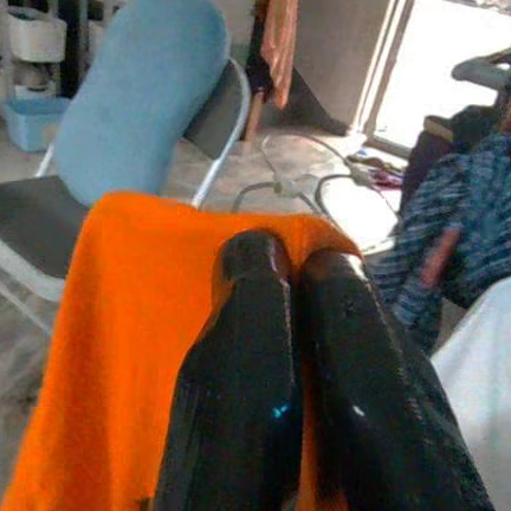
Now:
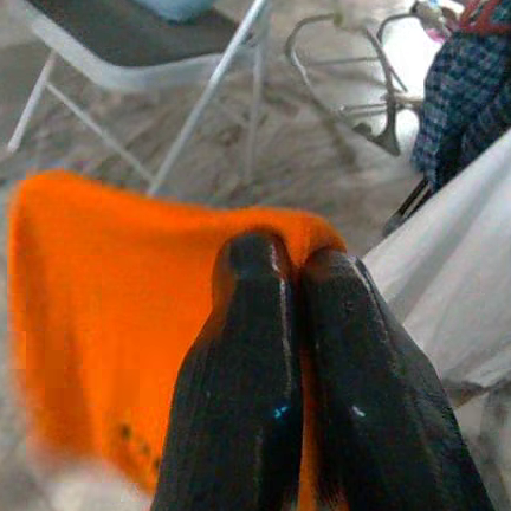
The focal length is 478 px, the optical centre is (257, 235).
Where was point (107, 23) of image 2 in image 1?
[51, 230]
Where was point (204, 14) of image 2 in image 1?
hidden
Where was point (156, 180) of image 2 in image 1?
hidden
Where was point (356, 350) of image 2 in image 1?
on the gripper
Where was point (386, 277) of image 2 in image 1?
hidden
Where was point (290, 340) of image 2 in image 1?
on the gripper
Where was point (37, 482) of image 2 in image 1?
out of view
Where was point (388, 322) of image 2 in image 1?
on the gripper
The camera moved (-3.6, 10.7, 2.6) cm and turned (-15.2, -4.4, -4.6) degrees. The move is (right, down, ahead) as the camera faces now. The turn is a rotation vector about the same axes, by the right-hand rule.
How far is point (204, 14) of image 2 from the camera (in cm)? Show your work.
In image 1: hidden, so can't triangulate
Depth ~ 95.8 cm
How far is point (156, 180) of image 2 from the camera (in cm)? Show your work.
In image 1: hidden, so can't triangulate
Depth ~ 91.8 cm
